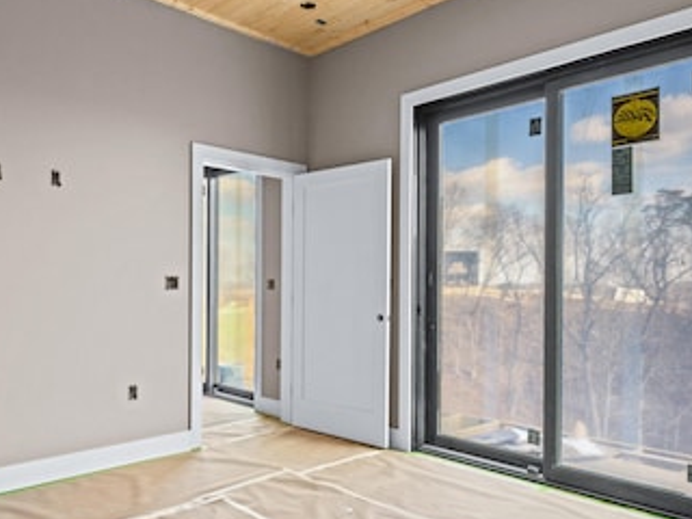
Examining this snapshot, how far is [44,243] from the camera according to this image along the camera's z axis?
3.42m

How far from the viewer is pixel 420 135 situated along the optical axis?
4.47 metres

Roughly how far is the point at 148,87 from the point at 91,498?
257 centimetres

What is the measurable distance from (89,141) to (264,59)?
1.67 m

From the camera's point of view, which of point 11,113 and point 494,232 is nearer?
point 11,113

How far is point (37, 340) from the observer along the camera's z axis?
336 cm

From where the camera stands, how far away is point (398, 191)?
14.5 feet

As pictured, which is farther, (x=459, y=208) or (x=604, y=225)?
(x=459, y=208)

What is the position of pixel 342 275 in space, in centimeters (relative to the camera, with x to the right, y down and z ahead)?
(-4, 13, 463)

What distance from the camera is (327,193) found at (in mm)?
4761

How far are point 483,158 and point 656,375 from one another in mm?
1692

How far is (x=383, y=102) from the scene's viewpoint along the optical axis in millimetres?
4568

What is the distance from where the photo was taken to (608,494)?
11.2 feet

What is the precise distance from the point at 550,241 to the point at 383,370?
142cm

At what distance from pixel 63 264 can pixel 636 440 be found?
336 centimetres

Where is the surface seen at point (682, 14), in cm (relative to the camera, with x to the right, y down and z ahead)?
(160, -117, 326)

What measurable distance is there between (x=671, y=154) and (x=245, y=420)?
3.56 metres

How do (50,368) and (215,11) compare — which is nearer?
(50,368)

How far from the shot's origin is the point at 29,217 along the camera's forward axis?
336 centimetres

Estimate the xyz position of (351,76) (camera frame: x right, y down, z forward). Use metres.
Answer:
(0.01, -1.37, 4.82)

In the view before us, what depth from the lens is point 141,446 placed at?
3777 mm
